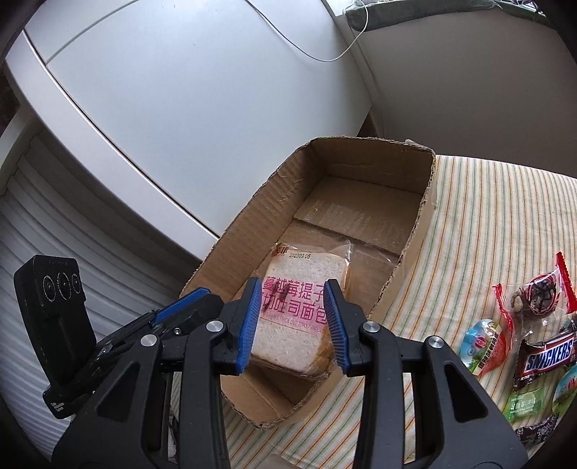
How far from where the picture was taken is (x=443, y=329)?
0.130 meters

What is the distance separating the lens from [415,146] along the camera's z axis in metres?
0.166

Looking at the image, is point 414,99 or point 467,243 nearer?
point 467,243

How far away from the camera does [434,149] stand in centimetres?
60.5

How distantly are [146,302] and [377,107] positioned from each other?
82.3 cm

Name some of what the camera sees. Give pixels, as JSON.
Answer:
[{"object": "box", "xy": [414, 249]}]

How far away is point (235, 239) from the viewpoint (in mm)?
243

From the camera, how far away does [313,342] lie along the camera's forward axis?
144 mm

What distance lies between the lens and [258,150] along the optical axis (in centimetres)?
32.9

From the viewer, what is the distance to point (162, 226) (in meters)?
0.229

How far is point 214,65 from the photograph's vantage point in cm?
23.8

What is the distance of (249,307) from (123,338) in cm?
13.4

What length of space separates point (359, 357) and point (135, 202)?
247 millimetres

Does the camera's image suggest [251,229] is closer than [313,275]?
No

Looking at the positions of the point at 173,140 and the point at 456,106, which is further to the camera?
the point at 456,106

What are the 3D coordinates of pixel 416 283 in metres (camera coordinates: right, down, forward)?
(0.109, 0.048, 0.165)

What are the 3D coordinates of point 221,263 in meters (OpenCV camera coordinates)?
(-0.077, 0.039, 0.238)

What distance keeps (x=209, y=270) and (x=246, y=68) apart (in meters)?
0.299
